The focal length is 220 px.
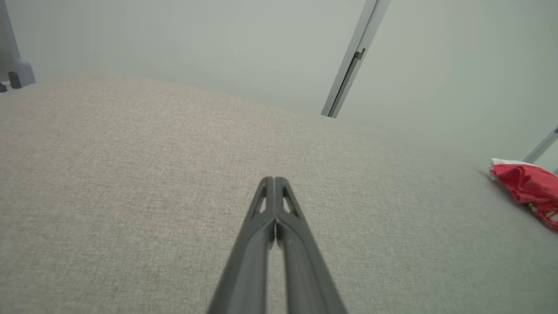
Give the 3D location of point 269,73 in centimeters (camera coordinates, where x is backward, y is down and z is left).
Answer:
(-73.9, -27.4, 3.2)

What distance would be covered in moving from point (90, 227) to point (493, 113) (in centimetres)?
126.3

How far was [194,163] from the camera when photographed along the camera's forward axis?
9.52 inches

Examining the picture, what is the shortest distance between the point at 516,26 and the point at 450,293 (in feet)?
3.229

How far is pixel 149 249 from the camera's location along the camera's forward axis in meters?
0.159

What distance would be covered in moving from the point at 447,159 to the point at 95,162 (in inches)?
24.28

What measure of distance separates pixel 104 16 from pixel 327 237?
81.8 centimetres

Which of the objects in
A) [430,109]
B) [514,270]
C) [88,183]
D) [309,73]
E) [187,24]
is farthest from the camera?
[430,109]

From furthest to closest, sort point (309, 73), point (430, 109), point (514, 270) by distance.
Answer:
point (430, 109)
point (309, 73)
point (514, 270)

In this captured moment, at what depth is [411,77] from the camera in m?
0.787

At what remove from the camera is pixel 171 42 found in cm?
66.6

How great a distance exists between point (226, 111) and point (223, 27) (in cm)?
42.2

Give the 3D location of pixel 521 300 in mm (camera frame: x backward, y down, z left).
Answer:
(-212, 153, -259)

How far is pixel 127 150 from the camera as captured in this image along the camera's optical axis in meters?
0.232

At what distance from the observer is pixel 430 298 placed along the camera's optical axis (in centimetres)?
19.0

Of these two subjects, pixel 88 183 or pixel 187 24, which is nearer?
pixel 88 183

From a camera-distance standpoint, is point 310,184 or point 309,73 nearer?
point 310,184

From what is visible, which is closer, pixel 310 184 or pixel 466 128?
pixel 310 184

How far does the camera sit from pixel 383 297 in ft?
0.592

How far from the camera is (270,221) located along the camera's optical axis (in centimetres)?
7.9

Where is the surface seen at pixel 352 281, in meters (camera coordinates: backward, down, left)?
(-0.184, 0.107, -0.063)

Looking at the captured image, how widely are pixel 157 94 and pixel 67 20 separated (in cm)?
54.4

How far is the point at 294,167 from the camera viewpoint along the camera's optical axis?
0.922 feet
